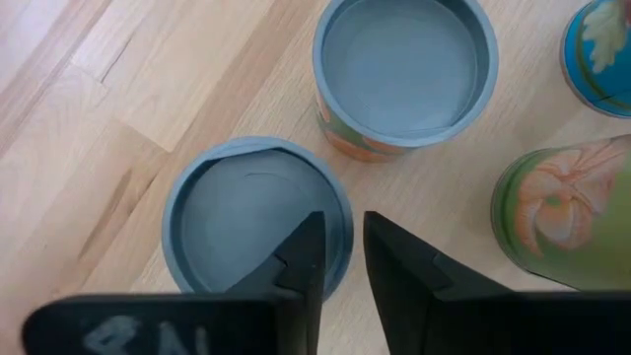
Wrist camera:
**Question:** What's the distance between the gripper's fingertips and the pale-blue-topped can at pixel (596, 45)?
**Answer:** Around 0.153 m to the pale-blue-topped can at pixel (596, 45).

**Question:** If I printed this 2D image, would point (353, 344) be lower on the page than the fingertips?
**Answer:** Yes.

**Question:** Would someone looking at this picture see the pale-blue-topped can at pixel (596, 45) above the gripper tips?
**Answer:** Yes.

